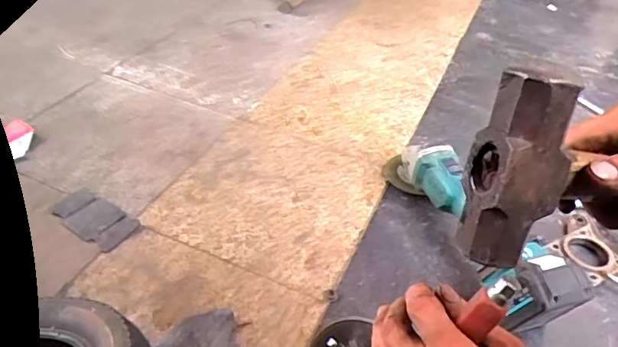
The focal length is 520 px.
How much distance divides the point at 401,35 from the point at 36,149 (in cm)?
89.1

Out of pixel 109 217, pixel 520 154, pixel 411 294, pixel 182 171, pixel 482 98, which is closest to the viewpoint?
pixel 520 154

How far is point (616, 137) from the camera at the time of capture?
1.098 feet

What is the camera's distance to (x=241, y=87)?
102.4 cm

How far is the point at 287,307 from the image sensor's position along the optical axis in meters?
0.652

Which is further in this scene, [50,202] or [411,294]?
[50,202]

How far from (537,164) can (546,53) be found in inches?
45.53

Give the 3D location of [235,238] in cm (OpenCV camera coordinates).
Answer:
(-10.4, 9.1, 73.2)

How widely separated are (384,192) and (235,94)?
1.188ft

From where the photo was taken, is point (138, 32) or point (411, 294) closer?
point (411, 294)

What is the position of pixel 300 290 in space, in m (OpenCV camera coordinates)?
(-0.011, 0.151, 0.675)

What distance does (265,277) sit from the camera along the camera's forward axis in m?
0.684

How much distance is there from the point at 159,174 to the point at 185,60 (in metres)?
0.355

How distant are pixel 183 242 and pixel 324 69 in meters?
0.557

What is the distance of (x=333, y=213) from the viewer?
30.97 inches

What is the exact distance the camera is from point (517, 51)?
52.04 inches

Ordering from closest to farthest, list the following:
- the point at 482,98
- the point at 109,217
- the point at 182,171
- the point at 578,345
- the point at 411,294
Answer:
1. the point at 411,294
2. the point at 578,345
3. the point at 109,217
4. the point at 182,171
5. the point at 482,98

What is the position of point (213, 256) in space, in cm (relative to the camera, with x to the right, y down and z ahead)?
(-12.9, 11.2, 70.4)

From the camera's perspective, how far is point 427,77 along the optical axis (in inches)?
44.99

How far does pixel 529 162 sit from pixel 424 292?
119 millimetres

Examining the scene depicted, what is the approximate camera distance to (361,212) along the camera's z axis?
79.4cm

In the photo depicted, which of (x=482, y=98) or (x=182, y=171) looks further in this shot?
(x=482, y=98)

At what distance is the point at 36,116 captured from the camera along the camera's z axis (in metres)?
0.899
